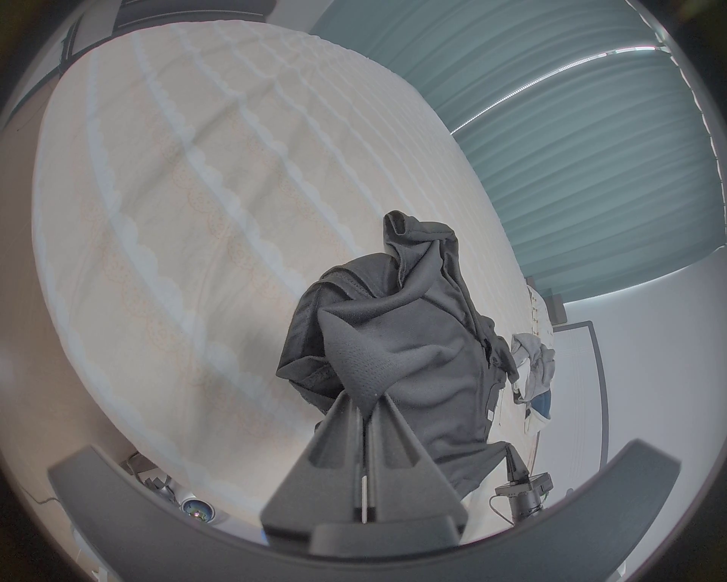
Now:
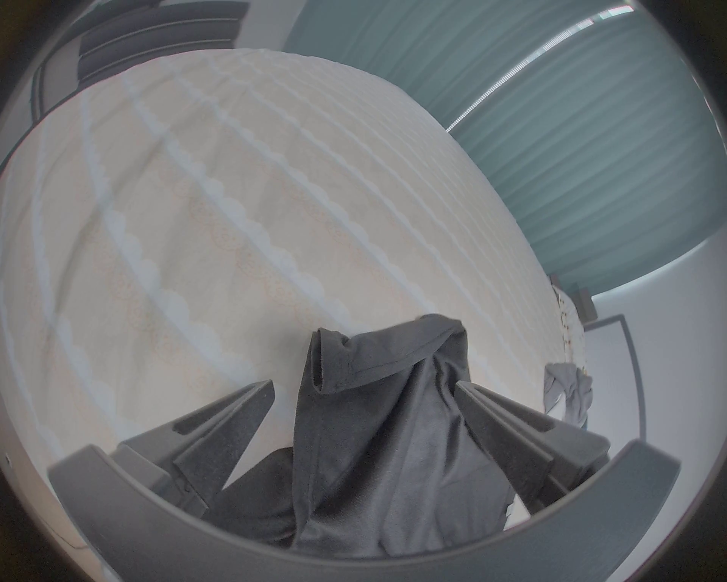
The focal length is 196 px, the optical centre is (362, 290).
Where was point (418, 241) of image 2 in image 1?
[422, 194]
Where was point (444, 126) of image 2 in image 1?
[449, 128]
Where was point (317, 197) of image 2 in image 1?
[366, 148]
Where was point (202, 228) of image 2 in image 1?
[308, 139]
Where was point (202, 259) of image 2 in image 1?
[310, 154]
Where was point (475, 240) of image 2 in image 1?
[461, 213]
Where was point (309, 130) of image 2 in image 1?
[358, 108]
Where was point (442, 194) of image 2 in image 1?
[440, 175]
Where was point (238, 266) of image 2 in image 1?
[329, 164]
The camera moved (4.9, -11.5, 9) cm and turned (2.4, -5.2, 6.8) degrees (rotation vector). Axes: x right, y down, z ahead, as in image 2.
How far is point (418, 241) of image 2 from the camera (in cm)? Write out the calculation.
Same point in image 1: (422, 194)
Lens distortion: too large to triangulate
Estimated depth ≈ 23.9 cm
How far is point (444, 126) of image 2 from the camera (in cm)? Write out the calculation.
Same point in image 1: (449, 128)
Lens distortion: too large to triangulate
Estimated depth ≈ 98.3 cm
